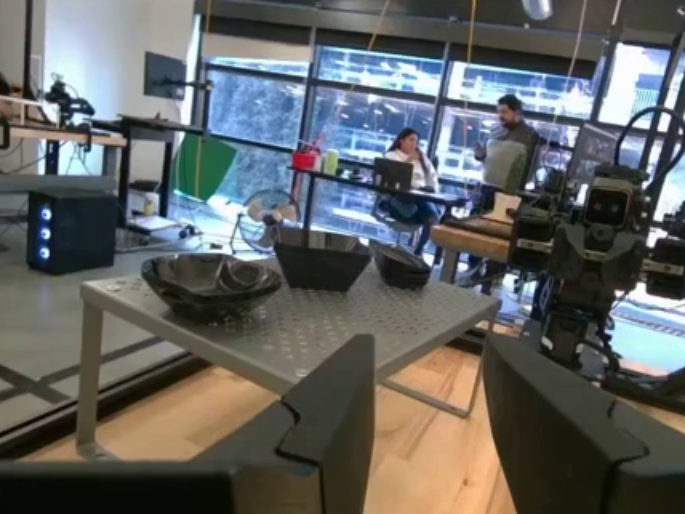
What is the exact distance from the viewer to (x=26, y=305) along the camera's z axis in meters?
2.742

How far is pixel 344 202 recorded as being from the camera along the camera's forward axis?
4.683 meters

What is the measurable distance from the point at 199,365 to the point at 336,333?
0.260 metres

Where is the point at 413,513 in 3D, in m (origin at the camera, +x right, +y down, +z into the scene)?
(0.055, 0.198, 0.390)

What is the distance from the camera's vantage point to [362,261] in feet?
1.481

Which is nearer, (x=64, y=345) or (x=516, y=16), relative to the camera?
(x=64, y=345)

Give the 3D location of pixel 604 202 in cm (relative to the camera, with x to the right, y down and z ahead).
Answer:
(29.3, -6.1, 55.9)

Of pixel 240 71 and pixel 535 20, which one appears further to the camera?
pixel 240 71

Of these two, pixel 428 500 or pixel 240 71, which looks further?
pixel 240 71

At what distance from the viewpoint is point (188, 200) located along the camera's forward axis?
4.742 meters

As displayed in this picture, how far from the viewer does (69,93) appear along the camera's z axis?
3.692m

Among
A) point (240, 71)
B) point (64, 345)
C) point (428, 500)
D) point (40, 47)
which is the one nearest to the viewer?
point (428, 500)

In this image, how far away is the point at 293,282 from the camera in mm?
453

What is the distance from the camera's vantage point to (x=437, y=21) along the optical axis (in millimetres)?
3994

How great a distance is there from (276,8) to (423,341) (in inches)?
184.72

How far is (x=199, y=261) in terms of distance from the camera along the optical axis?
38.2cm

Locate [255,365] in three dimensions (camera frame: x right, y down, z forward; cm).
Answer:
(-4.7, 6.0, 28.9)

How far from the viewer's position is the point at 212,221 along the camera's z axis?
4.664 metres

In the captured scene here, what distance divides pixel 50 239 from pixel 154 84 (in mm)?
1472

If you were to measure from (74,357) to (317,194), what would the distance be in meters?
2.835

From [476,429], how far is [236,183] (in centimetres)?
456.4

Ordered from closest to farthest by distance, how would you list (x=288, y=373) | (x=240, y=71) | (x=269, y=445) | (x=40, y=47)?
(x=269, y=445) → (x=288, y=373) → (x=40, y=47) → (x=240, y=71)

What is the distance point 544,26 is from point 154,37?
115.12 inches
